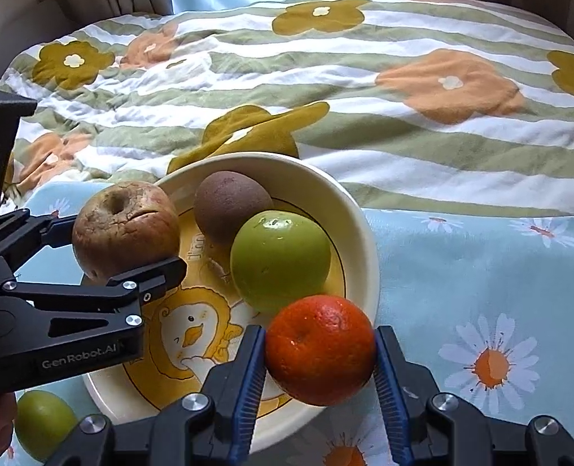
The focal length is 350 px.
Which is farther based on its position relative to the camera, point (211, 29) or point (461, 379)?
point (211, 29)

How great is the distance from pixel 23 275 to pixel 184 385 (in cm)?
25.3

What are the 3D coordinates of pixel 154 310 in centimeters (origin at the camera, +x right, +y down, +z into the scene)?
(-9.2, 5.2, 22.2)

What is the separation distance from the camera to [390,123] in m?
0.52

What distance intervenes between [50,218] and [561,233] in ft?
1.19

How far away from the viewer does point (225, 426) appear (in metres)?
0.07

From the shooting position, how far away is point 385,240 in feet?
0.72

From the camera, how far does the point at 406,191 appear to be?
464 mm

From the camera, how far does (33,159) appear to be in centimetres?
76.9

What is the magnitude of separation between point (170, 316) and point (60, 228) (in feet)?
0.31

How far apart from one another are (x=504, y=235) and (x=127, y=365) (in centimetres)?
26.7

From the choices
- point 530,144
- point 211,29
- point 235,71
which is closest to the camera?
point 530,144

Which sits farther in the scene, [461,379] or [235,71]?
[235,71]

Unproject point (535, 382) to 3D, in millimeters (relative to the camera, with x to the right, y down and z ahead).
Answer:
(138, 83, 144)

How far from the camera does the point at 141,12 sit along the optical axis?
3.921 feet

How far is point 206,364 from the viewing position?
193 millimetres

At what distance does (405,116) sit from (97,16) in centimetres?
145.2

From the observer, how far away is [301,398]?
100 mm

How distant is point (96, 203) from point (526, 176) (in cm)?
52.7

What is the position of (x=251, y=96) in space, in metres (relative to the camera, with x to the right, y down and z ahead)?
(-0.077, -0.282, 0.678)

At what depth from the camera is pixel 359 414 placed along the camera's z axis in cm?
16.3

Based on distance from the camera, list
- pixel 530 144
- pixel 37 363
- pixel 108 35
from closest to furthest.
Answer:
pixel 37 363, pixel 530 144, pixel 108 35

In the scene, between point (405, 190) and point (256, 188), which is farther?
point (405, 190)
